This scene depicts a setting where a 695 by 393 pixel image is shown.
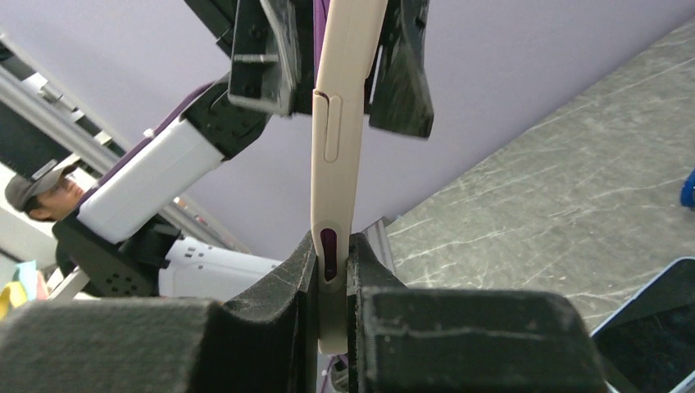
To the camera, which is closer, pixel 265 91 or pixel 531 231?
pixel 265 91

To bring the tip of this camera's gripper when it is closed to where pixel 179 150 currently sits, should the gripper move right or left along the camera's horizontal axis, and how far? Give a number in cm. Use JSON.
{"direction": "left", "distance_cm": 15.5}

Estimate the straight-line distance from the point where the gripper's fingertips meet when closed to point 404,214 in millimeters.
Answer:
597

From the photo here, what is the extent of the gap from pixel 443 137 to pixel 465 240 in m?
0.22

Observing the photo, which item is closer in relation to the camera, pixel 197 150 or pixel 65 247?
pixel 197 150

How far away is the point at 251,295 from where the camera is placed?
0.263 feet

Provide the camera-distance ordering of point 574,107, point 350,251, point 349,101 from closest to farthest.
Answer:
1. point 349,101
2. point 350,251
3. point 574,107

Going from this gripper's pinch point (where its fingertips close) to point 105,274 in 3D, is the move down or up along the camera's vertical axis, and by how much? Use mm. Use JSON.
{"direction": "down", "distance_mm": 69}

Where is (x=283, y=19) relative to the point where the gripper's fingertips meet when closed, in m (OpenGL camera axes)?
(-0.027, 0.099, -0.013)

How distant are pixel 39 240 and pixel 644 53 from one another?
142.77 inches

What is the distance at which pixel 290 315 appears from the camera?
0.07 m

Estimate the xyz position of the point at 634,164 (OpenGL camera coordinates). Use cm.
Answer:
(37.1, 4.0, -46.4)

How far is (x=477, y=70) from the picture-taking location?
0.63m

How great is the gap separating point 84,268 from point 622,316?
560 millimetres

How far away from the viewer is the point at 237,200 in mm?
744

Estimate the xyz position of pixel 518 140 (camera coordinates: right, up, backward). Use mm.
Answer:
(306, 101, -658)

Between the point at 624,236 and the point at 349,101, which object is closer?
the point at 349,101

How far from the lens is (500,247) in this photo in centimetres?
51.5

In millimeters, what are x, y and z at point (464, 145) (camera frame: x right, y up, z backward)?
(217, 97, -698)

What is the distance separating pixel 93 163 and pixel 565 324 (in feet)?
2.70

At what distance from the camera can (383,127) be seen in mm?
202

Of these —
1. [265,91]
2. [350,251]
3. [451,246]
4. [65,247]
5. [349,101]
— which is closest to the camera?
[349,101]

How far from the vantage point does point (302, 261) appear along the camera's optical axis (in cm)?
10.5

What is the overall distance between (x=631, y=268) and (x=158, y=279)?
0.53 meters

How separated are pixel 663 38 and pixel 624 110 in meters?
0.18

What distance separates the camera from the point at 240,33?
0.629 ft

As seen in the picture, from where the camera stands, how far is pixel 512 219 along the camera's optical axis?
1.768ft
